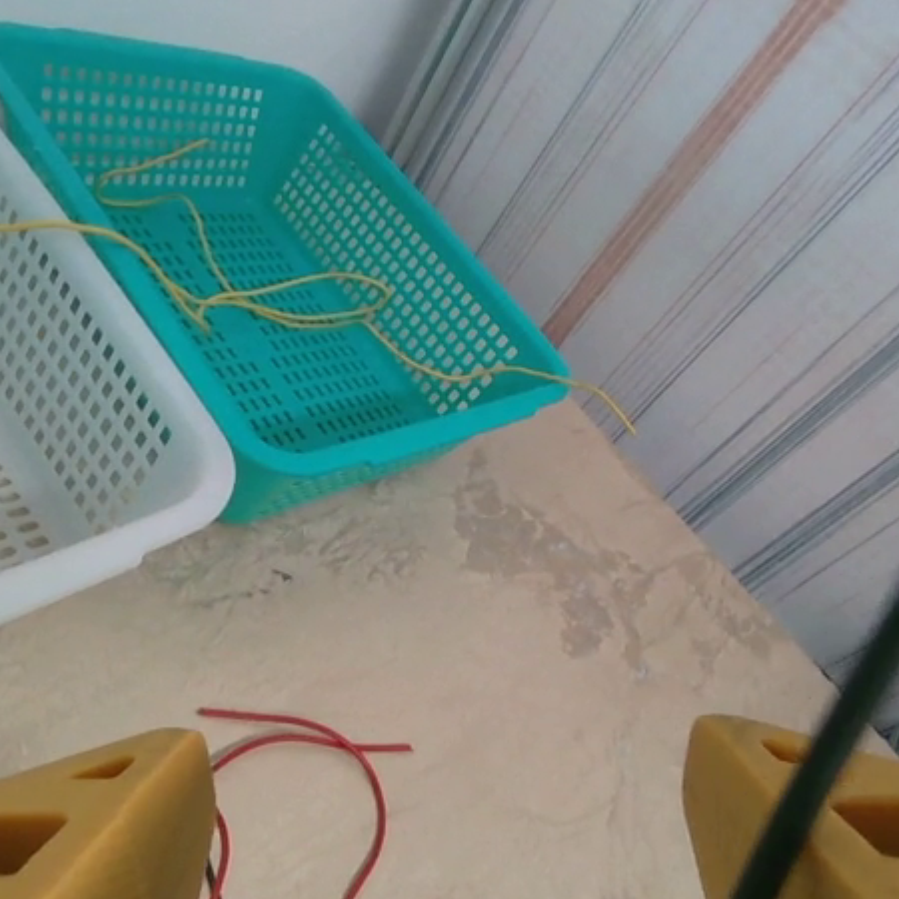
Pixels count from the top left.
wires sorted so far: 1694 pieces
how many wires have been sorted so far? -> 1694 pieces have been sorted so far.
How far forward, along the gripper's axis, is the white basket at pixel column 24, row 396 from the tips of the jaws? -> 29.9 cm
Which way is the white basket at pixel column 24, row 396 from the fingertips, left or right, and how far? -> Left 21.2 cm
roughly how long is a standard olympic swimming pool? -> an olympic pool is 50 metres long.
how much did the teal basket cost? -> can't tell from a photo
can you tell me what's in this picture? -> two plastic baskets, one teal and one white, sit on a worn beige surface by a striped wall, with yellow and red wires lying around and yellow gripper fingers at the bottom.
